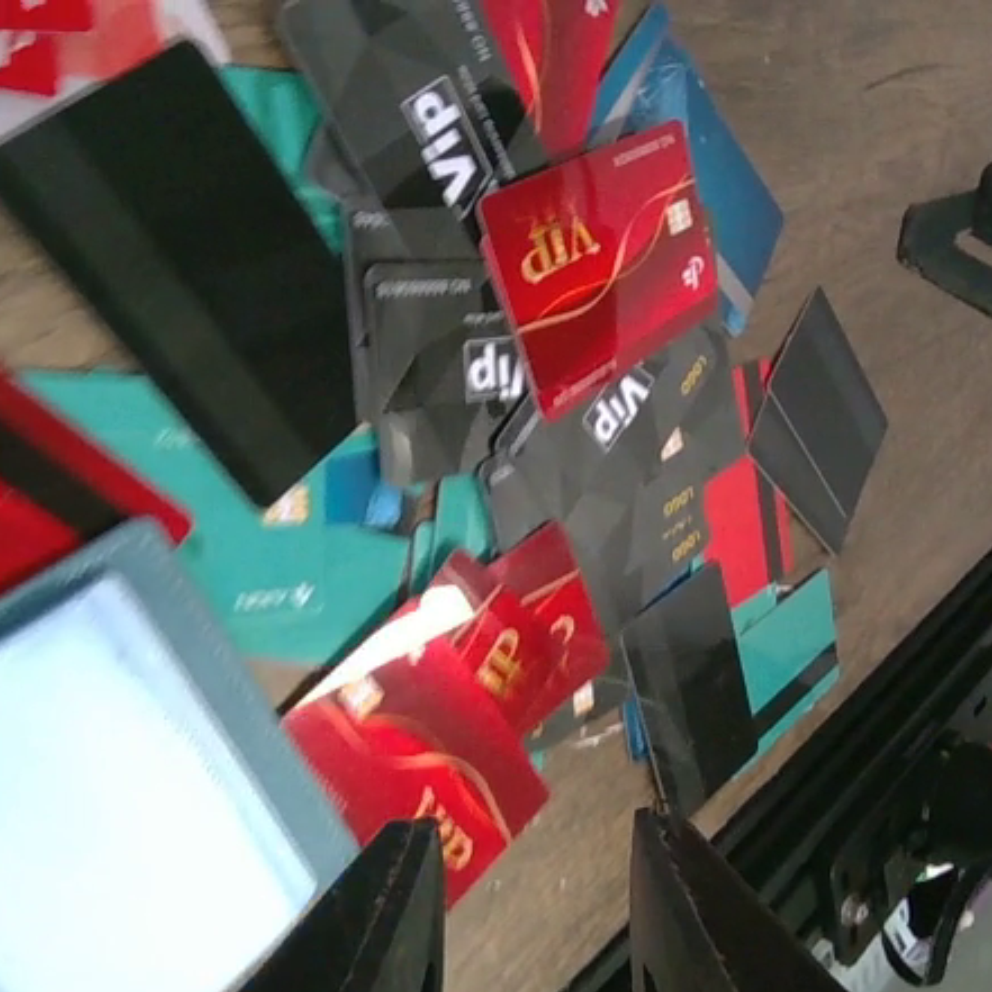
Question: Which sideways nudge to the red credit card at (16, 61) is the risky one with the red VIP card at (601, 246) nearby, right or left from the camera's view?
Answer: Right

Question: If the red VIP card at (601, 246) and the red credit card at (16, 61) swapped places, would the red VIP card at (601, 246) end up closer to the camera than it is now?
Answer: Yes

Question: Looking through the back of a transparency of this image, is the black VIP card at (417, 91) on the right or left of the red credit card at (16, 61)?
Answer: Left

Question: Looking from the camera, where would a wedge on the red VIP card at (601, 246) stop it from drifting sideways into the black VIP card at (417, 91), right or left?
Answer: Left

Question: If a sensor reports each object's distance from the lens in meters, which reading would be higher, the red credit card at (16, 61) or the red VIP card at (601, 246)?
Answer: The red VIP card

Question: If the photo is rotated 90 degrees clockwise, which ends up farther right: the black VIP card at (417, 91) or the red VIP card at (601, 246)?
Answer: The black VIP card

